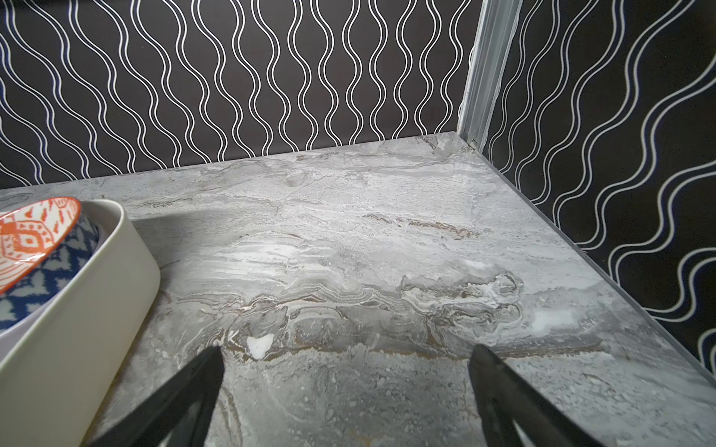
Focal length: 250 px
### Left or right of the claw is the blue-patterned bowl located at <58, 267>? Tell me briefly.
The lateral correction needed for the blue-patterned bowl located at <58, 267> is to the left.

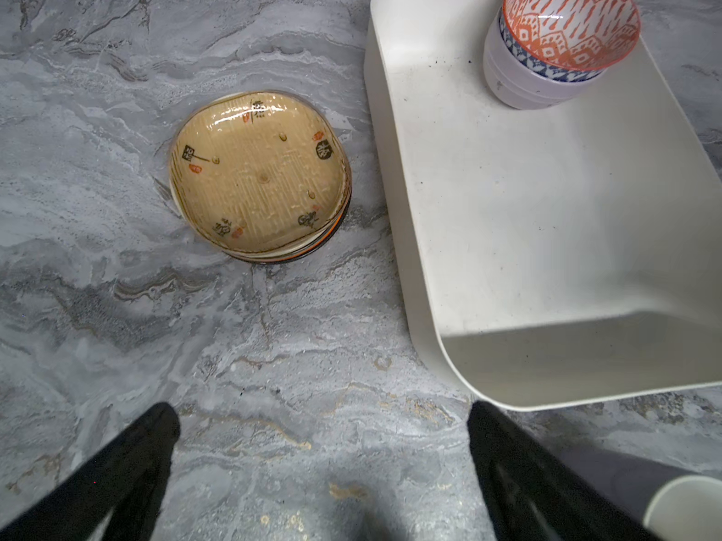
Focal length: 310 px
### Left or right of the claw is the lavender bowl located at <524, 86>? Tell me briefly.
The lateral correction needed for the lavender bowl located at <524, 86> is to the right.

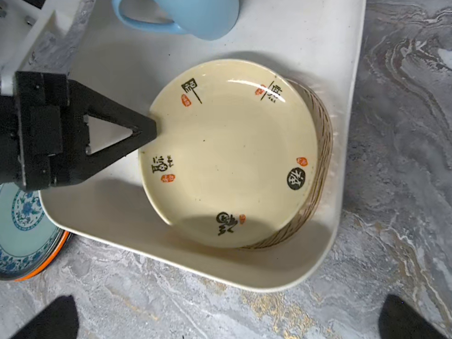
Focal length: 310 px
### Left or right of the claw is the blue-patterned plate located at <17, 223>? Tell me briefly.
The lateral correction needed for the blue-patterned plate located at <17, 223> is to the left.

